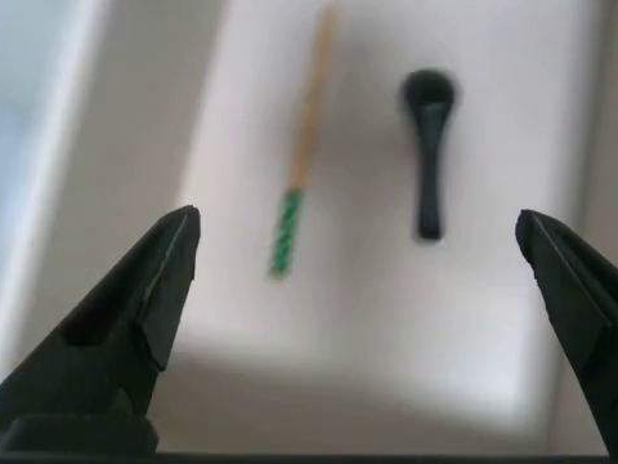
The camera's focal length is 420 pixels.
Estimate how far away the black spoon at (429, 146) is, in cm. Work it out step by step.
Actual span: about 14.3 cm
Edges: (429, 70), (429, 240)
Span in the image = 240 - 70 = 170 px
Distance = focal length * actual span / span in the image = 420 * 14.3 / 170 = 35.3 cm
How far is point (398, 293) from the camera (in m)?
0.350
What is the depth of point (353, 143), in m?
0.370
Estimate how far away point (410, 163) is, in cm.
36.6
